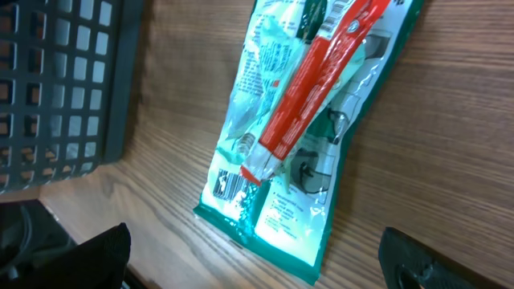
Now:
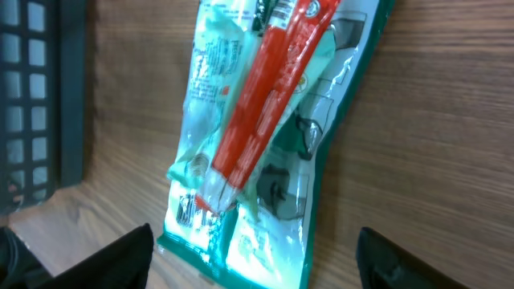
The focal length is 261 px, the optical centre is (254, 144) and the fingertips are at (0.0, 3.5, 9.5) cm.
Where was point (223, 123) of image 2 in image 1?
[272, 108]
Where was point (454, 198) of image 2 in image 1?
[451, 181]
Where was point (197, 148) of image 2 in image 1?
[247, 128]
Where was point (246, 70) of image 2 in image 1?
[295, 68]
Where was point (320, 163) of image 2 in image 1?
[344, 147]
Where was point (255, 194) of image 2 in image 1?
[290, 169]
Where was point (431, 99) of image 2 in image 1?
[438, 102]
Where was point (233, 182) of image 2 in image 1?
[276, 155]
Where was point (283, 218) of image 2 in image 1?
[309, 192]
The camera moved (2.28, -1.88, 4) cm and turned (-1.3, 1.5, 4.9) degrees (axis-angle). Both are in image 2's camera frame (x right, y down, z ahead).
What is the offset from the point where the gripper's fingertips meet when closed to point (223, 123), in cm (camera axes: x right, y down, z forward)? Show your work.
In image 1: (272, 108)
Lens distortion: small
Corrected for the turn = (272, 108) rotated by (1.3, -1.5, -4.9) degrees = (262, 101)
Shift in x = 262 - 223 = 39 px
Pixels from centre = 262 - 254 = 8 px
Depth = (focal length × move right - pixels from centre × move ahead) / shift = (261 × 2.28 - 8 × 4) / 39 = (595.08 - 32) / 39 = 563.08 / 39 = 14.4 cm
Right of the camera = (x - centre x) × depth / focal length = (223 - 254) × 14.4 / 261 = -1.7 cm
Down from the camera = (y - centre y) × depth / focal length = (123 - 144) × 14.4 / 261 = -1.2 cm
Offset = (right, down, depth) - fingertips = (-1.7, -1.2, 14.4) - (0.0, 3.5, 9.5) = (-1.7, -4.7, 4.9) cm
Would closing now pinch that exact spot? no
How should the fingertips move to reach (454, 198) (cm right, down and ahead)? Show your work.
In image 1: (451, 181)
Lens distortion: small
Corrected for the turn = (451, 181) rotated by (1.3, -1.5, -4.9) degrees = (442, 158)
Shift in y = 158 - 198 = -40 px
Pixels from centre = 158 - 144 = 14 px
Depth = (focal length × move down - pixels from centre × move ahead) / shift = (261 × (-1.88) - 14 × 4) / (-40) = (-490.68 - 56) / (-40) = -546.68 / (-40) = 13.7 cm
Right of the camera = (x - centre x) × depth / focal length = (454 - 254) × 13.7 / 261 = 10.5 cm
Down from the camera = (y - centre y) × depth / focal length = (198 - 144) × 13.7 / 261 = 2.8 cm
Offset = (right, down, depth) - fingertips = (10.5, 2.8, 13.7) - (0.0, 3.5, 9.5) = (10.5, -0.7, 4.2) cm
Would closing now pinch that exact spot? no
